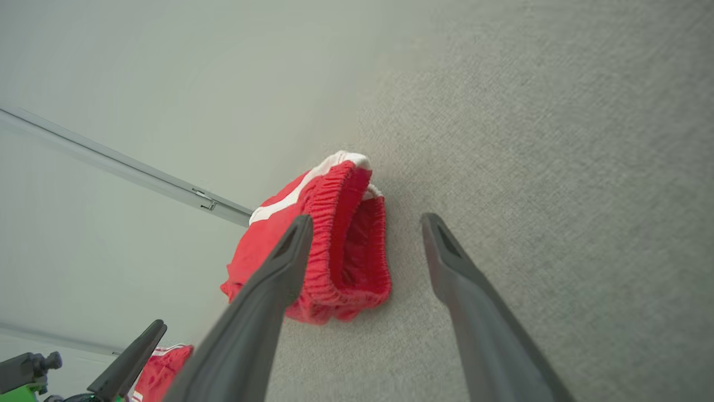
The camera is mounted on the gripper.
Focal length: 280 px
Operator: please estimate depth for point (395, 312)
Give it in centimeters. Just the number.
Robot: 16.0
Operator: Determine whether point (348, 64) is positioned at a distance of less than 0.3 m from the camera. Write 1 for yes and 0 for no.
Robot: 0
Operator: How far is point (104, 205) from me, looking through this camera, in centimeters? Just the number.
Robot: 73.7
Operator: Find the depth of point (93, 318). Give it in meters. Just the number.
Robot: 0.978
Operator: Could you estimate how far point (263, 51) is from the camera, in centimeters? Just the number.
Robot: 60.6
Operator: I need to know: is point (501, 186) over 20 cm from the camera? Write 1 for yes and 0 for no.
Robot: 0
